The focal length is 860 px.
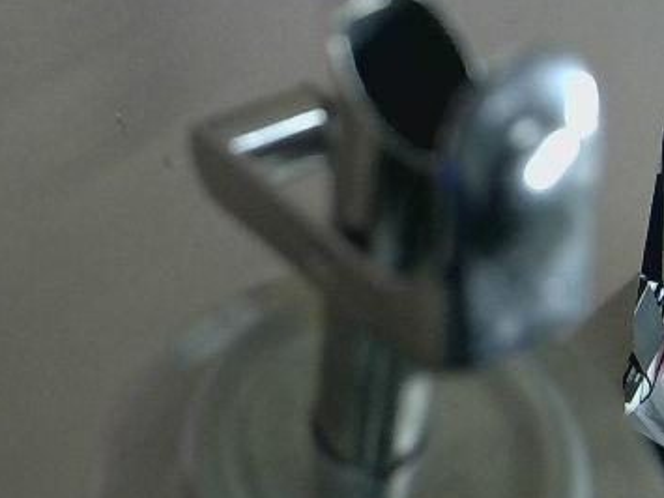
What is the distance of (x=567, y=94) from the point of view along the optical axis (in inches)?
4.08

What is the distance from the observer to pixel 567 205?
0.356 ft

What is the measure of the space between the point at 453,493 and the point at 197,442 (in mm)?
43

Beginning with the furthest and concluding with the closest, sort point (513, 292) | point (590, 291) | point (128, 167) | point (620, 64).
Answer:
1. point (590, 291)
2. point (620, 64)
3. point (128, 167)
4. point (513, 292)

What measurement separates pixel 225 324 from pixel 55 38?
13.9 cm

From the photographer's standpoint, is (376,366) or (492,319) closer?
(492,319)

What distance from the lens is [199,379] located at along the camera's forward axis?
0.160 meters

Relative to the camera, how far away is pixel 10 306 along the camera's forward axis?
29.6 cm

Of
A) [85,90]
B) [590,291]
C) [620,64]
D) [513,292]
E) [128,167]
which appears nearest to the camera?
[513,292]

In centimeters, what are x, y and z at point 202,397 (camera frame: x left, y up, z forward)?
(2.3, -2.7, 15.5)

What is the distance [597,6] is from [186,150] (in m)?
0.286

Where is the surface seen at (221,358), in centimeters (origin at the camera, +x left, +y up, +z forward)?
(2.0, -2.0, 16.0)

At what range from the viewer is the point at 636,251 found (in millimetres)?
724

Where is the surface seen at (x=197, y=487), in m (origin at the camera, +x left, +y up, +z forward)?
(0.022, -0.039, 0.143)

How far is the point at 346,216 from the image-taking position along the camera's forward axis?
119 mm

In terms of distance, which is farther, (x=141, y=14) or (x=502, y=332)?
(x=141, y=14)

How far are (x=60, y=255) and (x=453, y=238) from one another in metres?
0.224

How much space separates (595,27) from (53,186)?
0.346 meters

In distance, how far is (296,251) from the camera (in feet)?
0.423

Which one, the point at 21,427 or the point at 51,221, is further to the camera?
the point at 21,427

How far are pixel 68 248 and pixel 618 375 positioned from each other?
0.654 meters

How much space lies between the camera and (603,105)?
55.8 centimetres

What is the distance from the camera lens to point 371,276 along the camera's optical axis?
11.7cm
